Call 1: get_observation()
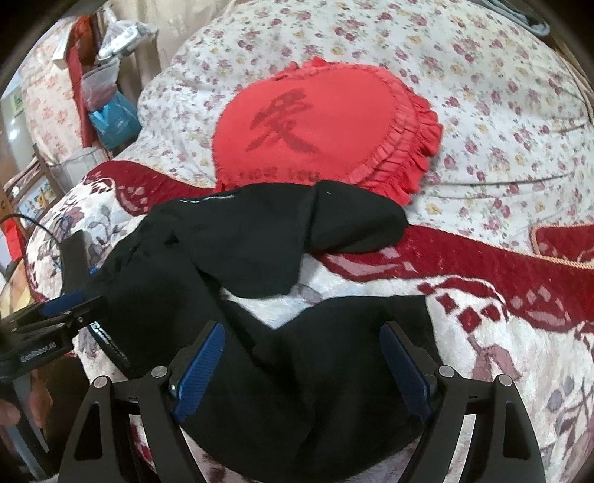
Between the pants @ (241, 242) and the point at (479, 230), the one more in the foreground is the pants @ (241, 242).
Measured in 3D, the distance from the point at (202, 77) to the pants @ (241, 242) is 0.592 metres.
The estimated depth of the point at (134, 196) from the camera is 0.424 metres.
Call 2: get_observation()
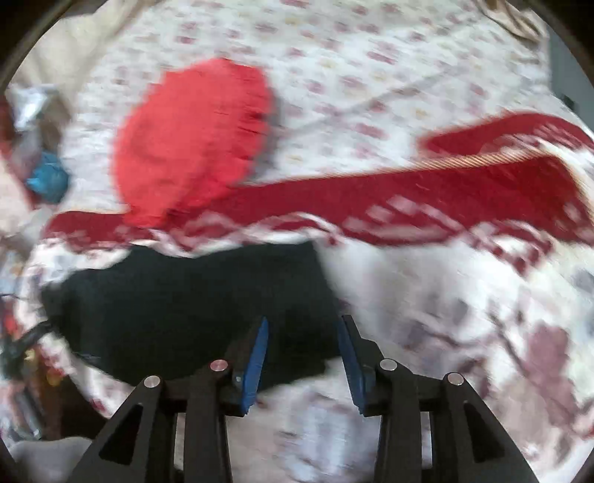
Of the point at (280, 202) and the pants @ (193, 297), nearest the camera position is the pants @ (193, 297).
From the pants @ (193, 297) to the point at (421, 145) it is 0.406 metres.
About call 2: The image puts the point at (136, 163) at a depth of 0.320 metres.
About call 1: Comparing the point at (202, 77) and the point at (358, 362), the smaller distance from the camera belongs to the point at (358, 362).
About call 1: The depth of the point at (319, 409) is 0.142 metres.
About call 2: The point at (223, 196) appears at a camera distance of 0.333 metres.
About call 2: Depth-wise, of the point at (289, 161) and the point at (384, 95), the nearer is the point at (384, 95).
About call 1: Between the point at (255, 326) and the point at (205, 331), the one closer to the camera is the point at (205, 331).
